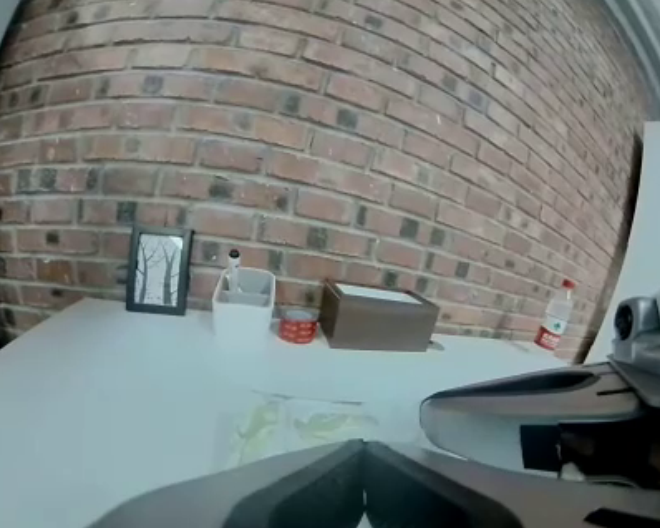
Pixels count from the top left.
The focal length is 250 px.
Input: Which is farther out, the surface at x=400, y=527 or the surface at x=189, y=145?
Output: The surface at x=189, y=145.
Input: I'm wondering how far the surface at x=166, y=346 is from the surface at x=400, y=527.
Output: About 37.0 cm.
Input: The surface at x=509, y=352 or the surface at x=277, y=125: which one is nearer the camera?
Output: The surface at x=277, y=125.
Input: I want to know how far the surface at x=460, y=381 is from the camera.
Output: About 35.3 cm.
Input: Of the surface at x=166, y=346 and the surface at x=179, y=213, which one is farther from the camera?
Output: The surface at x=179, y=213.
